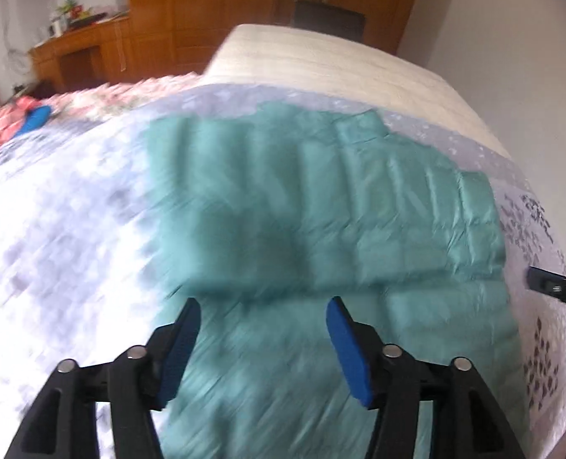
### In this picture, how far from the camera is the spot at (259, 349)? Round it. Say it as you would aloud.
eighteen centimetres

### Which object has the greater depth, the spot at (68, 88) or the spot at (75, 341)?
the spot at (68, 88)

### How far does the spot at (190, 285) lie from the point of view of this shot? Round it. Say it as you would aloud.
eighteen centimetres

